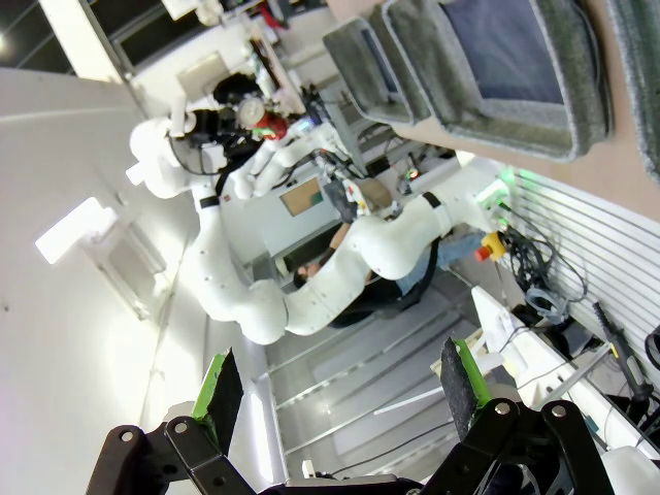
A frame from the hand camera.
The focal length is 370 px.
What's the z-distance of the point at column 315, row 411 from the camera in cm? 366 cm
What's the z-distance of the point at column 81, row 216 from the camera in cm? 243 cm
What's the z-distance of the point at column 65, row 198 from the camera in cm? 231 cm
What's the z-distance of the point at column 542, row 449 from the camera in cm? 8 cm
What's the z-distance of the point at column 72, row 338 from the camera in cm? 177 cm
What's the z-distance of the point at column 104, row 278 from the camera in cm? 238 cm
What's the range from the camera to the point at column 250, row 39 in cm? 193 cm
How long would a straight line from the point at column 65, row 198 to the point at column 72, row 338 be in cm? 117 cm
